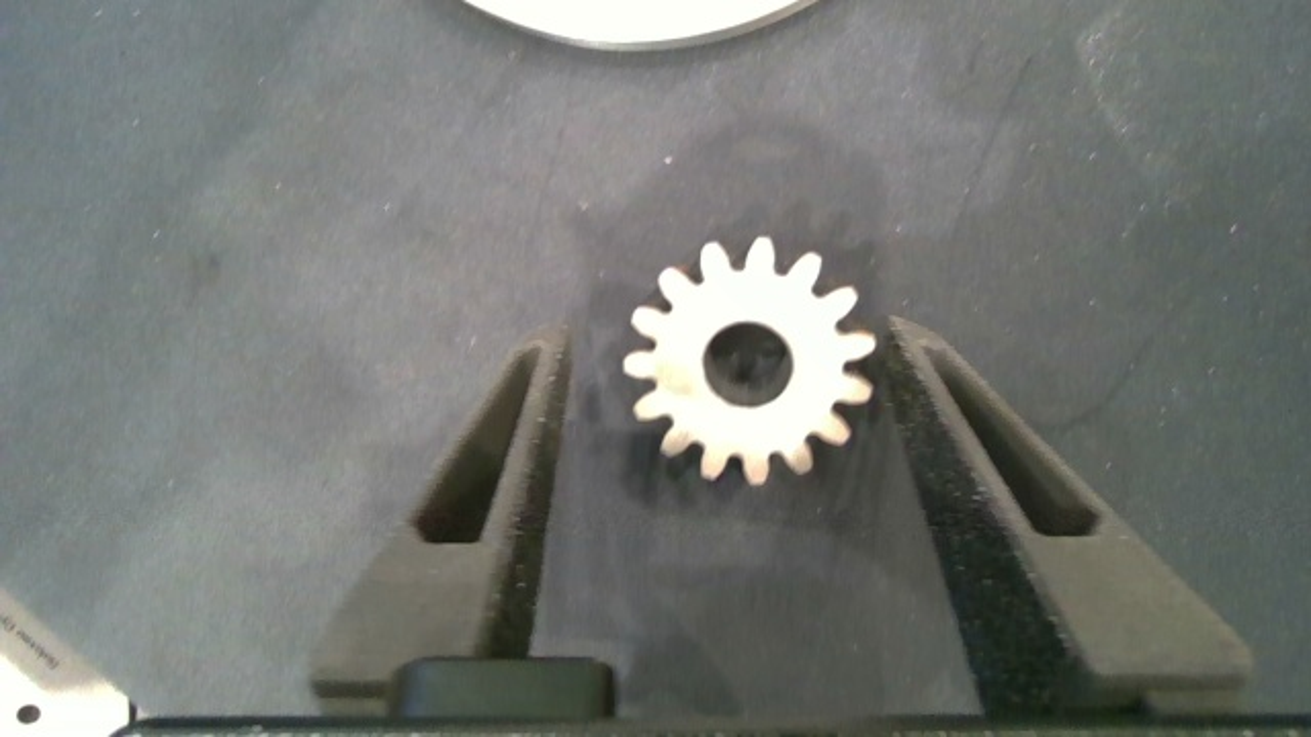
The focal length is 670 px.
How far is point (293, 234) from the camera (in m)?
0.145
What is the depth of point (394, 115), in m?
0.136
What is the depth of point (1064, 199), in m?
0.123
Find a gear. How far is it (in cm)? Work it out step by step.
Position in the image: (758, 297)
Edge pixels: (741, 458), (758, 238)
Span in pixels = sqrt((758 - 741)**2 + (458 - 238)**2) = 221 px
Real span ~ 3.9 cm
Distance from the camera = focal length * real span / span in pixels = 670 * 3.9 / 221 = 11.8 cm
